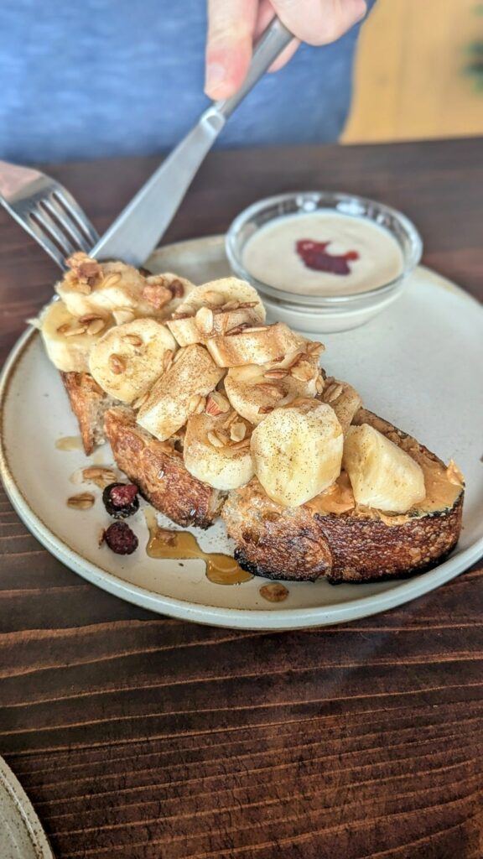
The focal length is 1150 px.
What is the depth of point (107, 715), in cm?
37.6
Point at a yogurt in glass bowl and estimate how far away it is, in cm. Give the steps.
Pixel: (324, 257)
Opposite edges: (226, 250), (417, 263)
Span in pixels = √((417 − 226)² + (263 − 250)²) = 191 px
Actual span ≈ 8.7 cm
Depth = focal length × actual span / span in pixels = 1150 × 8.7 / 191 = 52.4 cm
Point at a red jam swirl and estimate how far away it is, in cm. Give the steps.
Pixel: (324, 257)
Opposite edges: (297, 248), (349, 265)
Span in pixels = √((349 − 297)² + (265 − 248)²) = 55 px
Actual span ≈ 2.5 cm
Depth = focal length × actual span / span in pixels = 1150 × 2.5 / 55 = 52.3 cm
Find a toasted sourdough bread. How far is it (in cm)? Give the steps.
Pixel: (272, 524)
Opposite edges: (86, 445), (447, 551)
Span in pixels = √((447 − 86)² + (551 − 445)²) = 376 px
Actual span ≈ 13.3 cm
Depth = focal length × actual span / span in pixels = 1150 × 13.3 / 376 = 40.7 cm
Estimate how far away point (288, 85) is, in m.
0.616
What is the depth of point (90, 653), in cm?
39.1
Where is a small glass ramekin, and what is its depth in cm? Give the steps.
Pixel: (323, 304)
Opposite edges: (225, 247), (411, 272)
Span in pixels = √((411 − 225)² + (272 − 247)²) = 188 px
Actual span ≈ 8.3 cm
Depth = focal length × actual span / span in pixels = 1150 × 8.3 / 188 = 50.8 cm
